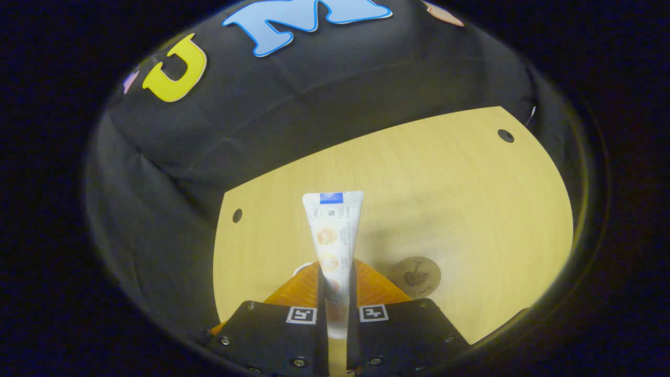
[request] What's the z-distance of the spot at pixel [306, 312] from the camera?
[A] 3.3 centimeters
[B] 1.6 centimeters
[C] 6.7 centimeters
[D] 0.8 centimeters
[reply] C
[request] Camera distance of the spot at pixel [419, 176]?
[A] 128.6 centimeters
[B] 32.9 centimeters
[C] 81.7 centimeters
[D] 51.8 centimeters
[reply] B
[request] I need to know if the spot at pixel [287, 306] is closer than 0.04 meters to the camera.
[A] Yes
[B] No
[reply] B
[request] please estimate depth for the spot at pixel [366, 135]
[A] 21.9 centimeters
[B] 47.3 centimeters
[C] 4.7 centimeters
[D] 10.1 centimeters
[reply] B
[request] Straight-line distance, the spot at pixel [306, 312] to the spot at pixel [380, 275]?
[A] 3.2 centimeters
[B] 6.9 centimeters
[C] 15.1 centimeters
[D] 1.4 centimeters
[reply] B
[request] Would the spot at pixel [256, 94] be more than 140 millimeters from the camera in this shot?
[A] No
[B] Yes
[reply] B
